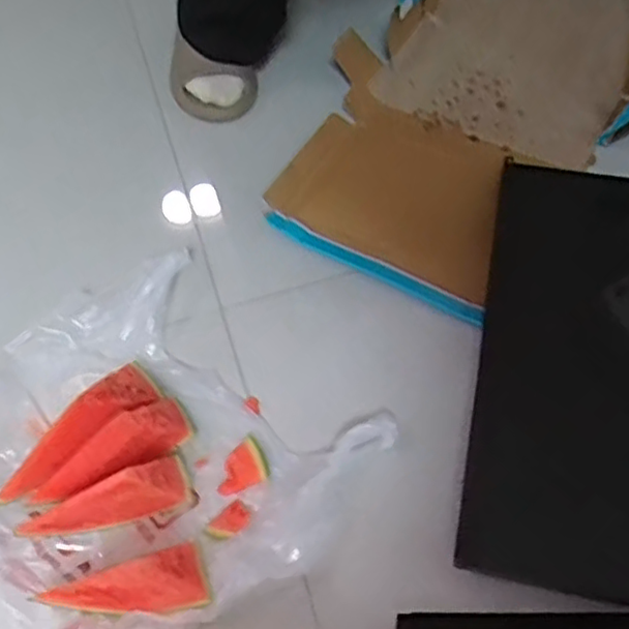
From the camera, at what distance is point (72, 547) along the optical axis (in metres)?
0.57

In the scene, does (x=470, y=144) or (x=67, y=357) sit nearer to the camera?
(x=67, y=357)

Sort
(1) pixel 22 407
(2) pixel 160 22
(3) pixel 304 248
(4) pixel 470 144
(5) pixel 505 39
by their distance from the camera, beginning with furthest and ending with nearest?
(2) pixel 160 22
(5) pixel 505 39
(4) pixel 470 144
(3) pixel 304 248
(1) pixel 22 407

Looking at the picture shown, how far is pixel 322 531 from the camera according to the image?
56.4 centimetres

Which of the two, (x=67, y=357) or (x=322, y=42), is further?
(x=322, y=42)

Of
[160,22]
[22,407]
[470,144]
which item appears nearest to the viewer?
[22,407]

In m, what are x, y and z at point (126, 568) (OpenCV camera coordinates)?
(-0.139, 0.188, 0.497)

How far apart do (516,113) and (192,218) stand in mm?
451

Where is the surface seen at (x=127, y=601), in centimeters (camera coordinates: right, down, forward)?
(-14.4, 22.1, 51.7)

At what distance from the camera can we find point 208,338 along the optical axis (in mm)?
702

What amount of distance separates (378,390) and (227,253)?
9.19 inches

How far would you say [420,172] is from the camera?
2.777 ft

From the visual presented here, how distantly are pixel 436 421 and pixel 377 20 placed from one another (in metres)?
0.63

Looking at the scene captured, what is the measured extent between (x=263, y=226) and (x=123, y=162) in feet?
0.81

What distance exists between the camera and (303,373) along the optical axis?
67.1 cm

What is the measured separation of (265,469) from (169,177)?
0.41 m

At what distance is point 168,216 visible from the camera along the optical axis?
2.566 ft

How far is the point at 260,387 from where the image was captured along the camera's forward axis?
66.9cm

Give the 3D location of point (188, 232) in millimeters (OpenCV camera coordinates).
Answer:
(-143, -93, 761)

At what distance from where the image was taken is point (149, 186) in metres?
0.84

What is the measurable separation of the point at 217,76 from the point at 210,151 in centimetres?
10.6

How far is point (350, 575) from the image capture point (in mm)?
554

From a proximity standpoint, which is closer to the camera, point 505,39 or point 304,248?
point 304,248
